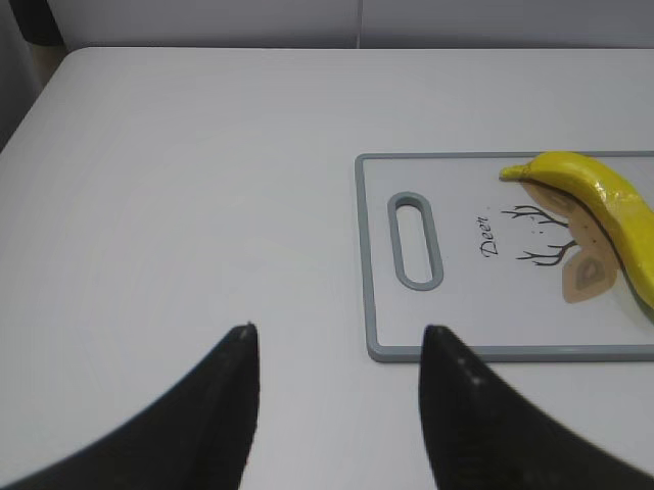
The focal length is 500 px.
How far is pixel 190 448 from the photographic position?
0.082 metres

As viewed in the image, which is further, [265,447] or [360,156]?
[360,156]

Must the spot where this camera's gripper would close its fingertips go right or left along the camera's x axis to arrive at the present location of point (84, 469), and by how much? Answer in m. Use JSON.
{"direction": "left", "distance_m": 0.033}

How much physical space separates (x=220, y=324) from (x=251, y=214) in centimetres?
11.8

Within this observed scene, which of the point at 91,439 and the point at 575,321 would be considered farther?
the point at 575,321

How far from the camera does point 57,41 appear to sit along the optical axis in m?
0.683

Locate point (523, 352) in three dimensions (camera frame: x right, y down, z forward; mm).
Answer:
(144, 91, 373)

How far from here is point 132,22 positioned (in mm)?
668

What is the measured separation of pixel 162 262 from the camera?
17.18 inches

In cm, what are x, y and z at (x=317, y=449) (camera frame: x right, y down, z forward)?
(-0.8, 14.5, 33.2)

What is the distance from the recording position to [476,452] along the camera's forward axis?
0.096 m

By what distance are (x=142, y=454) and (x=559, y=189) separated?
48.3cm

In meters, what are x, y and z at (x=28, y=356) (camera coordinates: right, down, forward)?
(-0.225, 0.095, 0.378)

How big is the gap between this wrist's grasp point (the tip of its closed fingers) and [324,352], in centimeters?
26.5

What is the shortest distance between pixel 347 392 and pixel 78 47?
0.615 m

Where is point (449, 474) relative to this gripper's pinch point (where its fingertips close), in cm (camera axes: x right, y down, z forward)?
(2.4, 2.1, -1.0)

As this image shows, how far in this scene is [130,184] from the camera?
0.503 meters

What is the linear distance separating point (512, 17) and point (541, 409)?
0.657 metres

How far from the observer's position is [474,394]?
0.313ft

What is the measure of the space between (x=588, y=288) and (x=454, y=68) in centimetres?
33.7

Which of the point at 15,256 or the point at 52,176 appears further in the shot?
the point at 52,176

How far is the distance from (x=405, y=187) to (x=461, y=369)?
1.294 feet

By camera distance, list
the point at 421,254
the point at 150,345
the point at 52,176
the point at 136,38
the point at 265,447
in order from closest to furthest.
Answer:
1. the point at 265,447
2. the point at 150,345
3. the point at 421,254
4. the point at 52,176
5. the point at 136,38

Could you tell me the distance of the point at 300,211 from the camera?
18.66 inches

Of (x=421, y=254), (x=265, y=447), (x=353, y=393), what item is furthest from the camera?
(x=421, y=254)

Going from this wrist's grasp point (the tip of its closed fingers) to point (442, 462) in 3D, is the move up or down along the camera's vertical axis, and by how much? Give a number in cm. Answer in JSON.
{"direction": "down", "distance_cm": 1.9}

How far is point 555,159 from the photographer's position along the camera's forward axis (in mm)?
469
